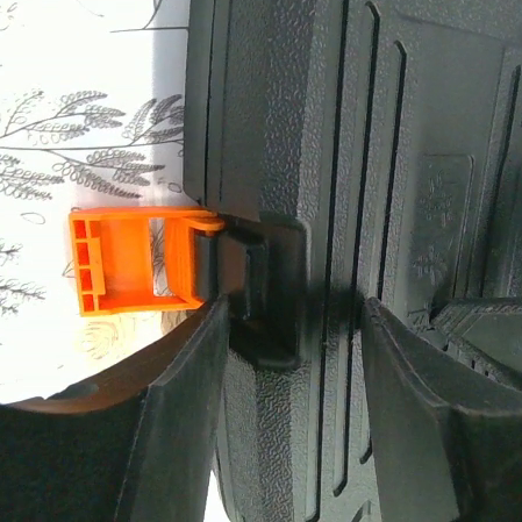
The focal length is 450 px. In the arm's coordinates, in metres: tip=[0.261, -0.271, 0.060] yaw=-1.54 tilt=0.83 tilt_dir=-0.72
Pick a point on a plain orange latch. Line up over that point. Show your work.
Plain orange latch: pixel (112, 242)
Spot straight below the gripper: (293, 305)
Offset right in the picture ≈ -0.043 m
Offset up in the picture ≈ 0.017 m
Picture right, in the arm's axes = (cos(yaw), sin(yaw)) = (cos(-1.54), sin(-1.54)) = (0.031, -1.000)
Picture up, in the arm's axes = (-sin(yaw), cos(yaw)) = (1.000, 0.031)
Move = offset right × picture right + offset up × picture up = -0.043 × (0.031, -1.000) + 0.017 × (1.000, 0.031) = (0.016, 0.044) m
Goal = tip + move = (0.261, -0.271) + (0.016, 0.044) = (0.277, -0.227) m
Distance to move = √(0.016² + 0.044²) = 0.047 m
Lined up to begin with (within 0.02 m)? 0.047 ≥ 0.02, so no
